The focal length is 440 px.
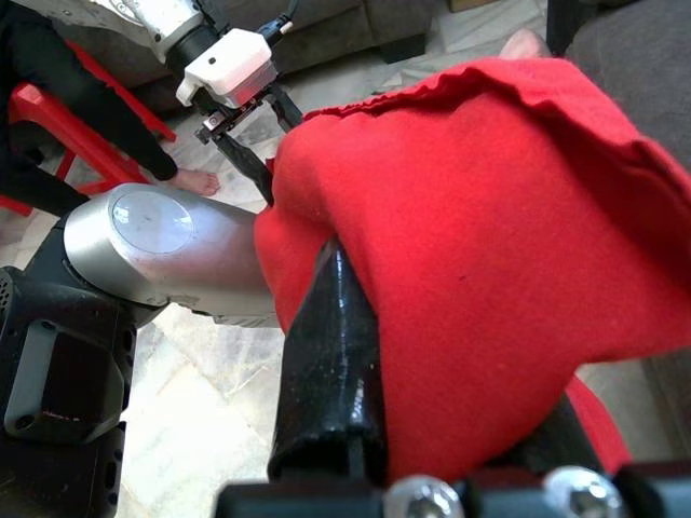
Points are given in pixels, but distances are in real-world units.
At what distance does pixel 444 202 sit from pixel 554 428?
4.4cm

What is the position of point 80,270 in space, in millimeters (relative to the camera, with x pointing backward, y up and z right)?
(-258, -10, -153)

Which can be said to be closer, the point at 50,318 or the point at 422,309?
the point at 422,309

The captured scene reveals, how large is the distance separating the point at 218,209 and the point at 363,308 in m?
0.26

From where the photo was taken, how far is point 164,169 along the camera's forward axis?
1.02 meters

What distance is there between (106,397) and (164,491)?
0.78m

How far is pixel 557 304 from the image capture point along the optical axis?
2.64 inches

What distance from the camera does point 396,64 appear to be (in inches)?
42.70

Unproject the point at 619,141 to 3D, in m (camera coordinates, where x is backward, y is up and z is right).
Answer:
(-0.067, 0.017, 0.042)

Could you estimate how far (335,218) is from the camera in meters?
0.07

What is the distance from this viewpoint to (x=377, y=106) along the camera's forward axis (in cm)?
8.1

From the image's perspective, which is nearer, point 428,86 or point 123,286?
point 428,86

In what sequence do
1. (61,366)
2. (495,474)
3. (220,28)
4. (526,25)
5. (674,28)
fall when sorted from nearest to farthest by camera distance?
1. (495,474)
2. (61,366)
3. (220,28)
4. (674,28)
5. (526,25)

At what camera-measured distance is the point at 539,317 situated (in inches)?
2.63

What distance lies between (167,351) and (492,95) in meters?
1.01

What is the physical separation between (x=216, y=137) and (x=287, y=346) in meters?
0.28

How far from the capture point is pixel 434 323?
0.211ft

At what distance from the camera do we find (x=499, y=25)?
1.04 meters

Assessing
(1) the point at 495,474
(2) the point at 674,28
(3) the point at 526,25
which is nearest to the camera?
(1) the point at 495,474

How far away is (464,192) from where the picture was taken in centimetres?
6.1

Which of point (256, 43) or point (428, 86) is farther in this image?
point (256, 43)

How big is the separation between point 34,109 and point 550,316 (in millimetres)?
1145

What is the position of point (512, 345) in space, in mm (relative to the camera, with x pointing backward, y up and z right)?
(-67, -14, 26)
